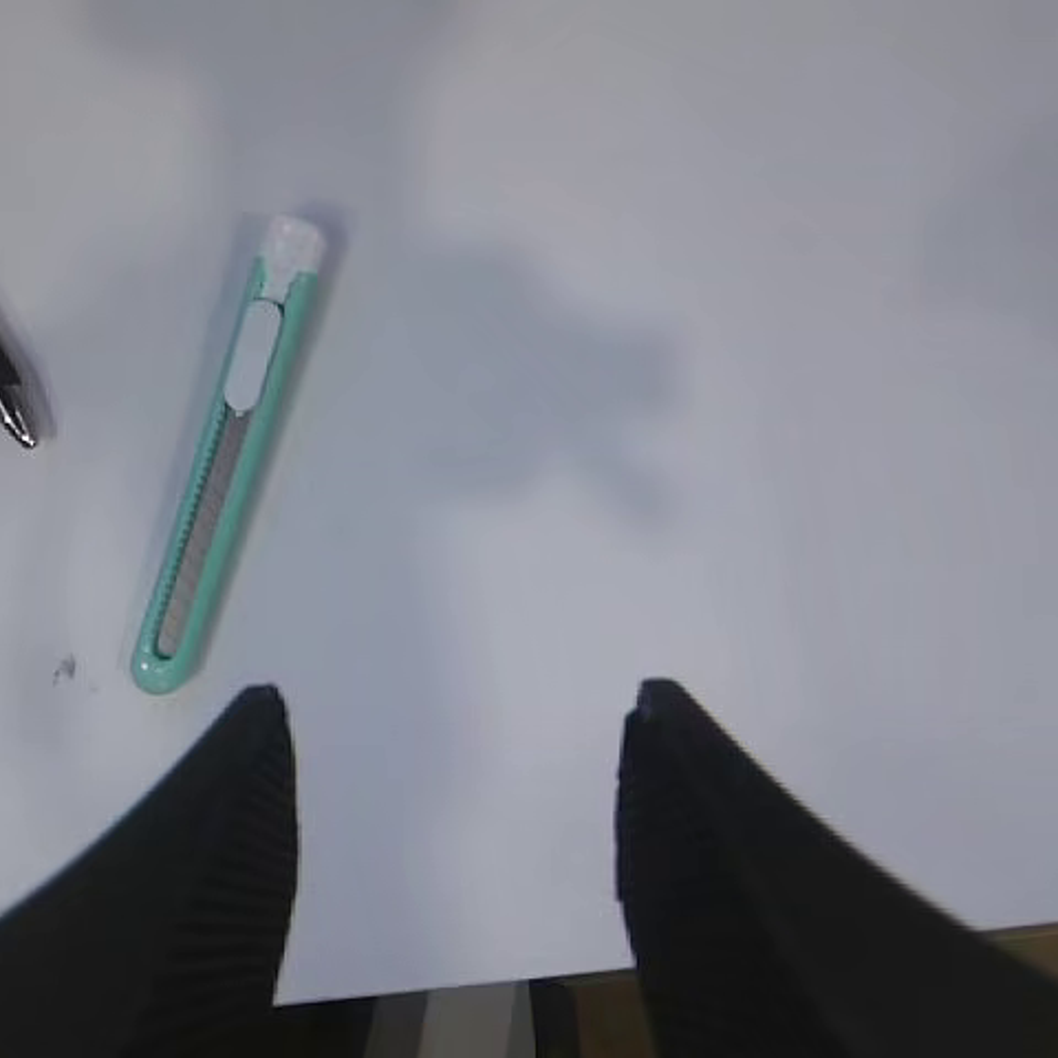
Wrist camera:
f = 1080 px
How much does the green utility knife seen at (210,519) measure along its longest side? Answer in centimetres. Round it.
13 cm
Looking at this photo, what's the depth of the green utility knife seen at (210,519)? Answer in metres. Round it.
0.28 m
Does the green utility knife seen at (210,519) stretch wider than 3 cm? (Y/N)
N
